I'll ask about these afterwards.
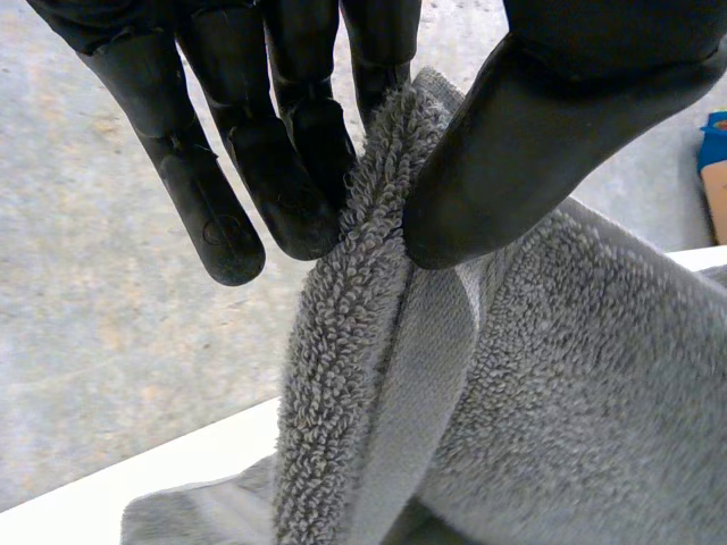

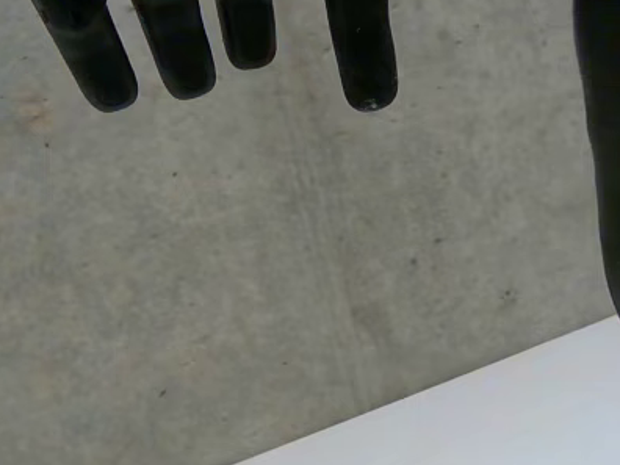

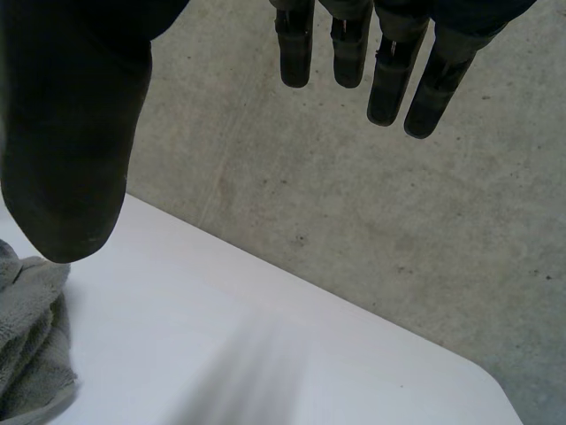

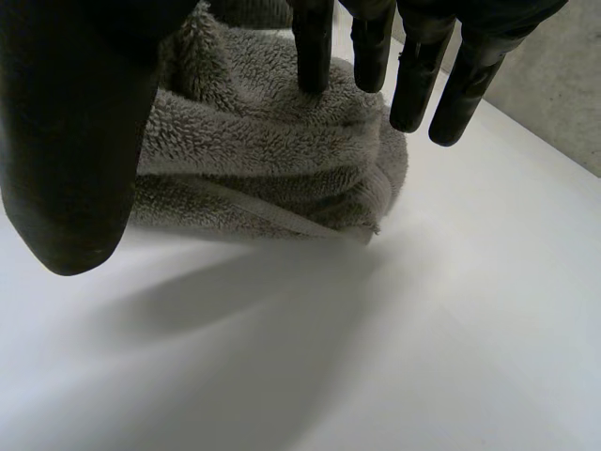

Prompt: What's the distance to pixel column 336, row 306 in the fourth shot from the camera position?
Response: The depth of pixel column 336, row 306 in the fourth shot is 0.177 metres.

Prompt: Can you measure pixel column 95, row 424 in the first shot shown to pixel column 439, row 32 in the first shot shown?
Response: Between pixel column 95, row 424 in the first shot shown and pixel column 439, row 32 in the first shot shown, the distance is 0.865 metres.

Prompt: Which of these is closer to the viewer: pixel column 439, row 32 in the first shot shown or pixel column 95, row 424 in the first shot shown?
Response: From the camera's viewpoint, the closer of pixel column 439, row 32 in the first shot shown and pixel column 95, row 424 in the first shot shown is pixel column 95, row 424 in the first shot shown.

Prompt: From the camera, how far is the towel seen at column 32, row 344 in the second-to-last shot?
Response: From where the picture was taken, the towel seen at column 32, row 344 in the second-to-last shot is about 0.305 metres away.

